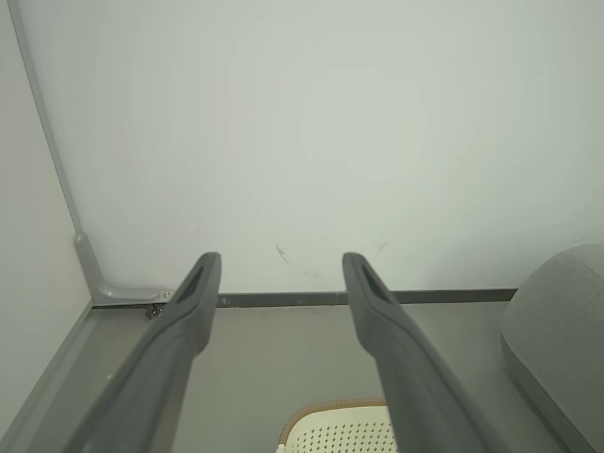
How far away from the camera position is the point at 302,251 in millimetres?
860

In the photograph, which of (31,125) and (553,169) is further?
(553,169)

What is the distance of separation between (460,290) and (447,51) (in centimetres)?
68.6

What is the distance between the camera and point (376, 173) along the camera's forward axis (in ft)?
2.553

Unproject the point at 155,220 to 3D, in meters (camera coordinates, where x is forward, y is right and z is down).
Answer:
(0.778, -0.383, -0.016)

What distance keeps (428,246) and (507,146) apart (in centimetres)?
31.9

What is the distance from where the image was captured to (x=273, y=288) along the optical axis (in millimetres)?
909

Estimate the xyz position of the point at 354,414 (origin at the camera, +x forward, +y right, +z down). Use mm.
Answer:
(500, 88, 317)

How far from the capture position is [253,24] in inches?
24.43

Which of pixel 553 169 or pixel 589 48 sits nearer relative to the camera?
pixel 589 48

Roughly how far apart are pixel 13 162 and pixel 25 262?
0.197 m

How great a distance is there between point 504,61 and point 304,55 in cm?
44.2

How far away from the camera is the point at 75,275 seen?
2.368 ft

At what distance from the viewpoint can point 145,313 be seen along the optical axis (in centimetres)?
84.2

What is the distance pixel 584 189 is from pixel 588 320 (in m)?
0.503

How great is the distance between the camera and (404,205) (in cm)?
82.5

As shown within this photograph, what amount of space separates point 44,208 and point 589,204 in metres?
1.396

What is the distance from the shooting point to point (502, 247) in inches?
36.04

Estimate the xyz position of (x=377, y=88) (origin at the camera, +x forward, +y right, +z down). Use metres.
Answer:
(0.693, 0.167, -0.306)

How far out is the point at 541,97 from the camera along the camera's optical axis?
0.721 meters

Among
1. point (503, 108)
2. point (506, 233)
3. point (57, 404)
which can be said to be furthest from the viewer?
point (506, 233)

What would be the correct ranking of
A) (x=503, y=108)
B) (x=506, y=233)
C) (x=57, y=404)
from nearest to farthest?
(x=57, y=404) → (x=503, y=108) → (x=506, y=233)
